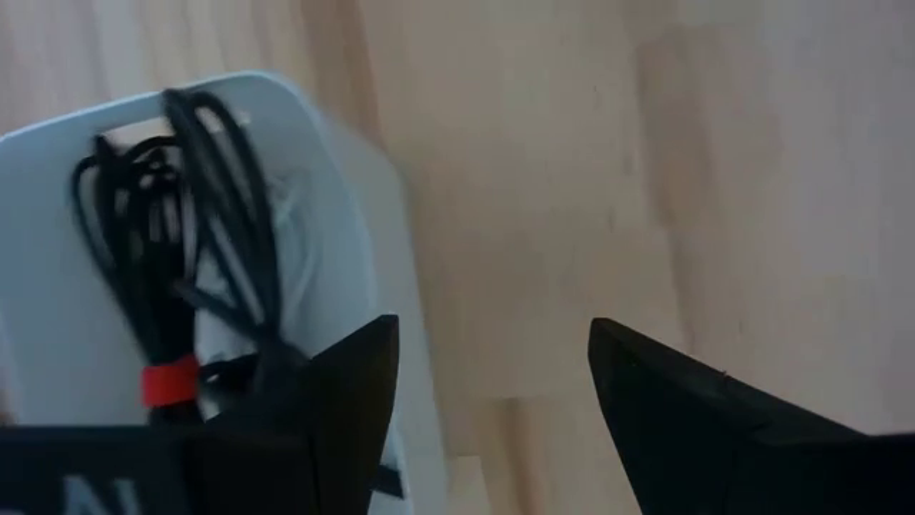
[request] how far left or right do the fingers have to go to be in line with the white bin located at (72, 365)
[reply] It's 16.0 cm left.
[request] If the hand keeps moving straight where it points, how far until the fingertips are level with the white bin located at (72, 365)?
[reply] 5.4 cm.
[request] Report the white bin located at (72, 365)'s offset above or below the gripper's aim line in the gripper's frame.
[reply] Just 4.2 cm down.
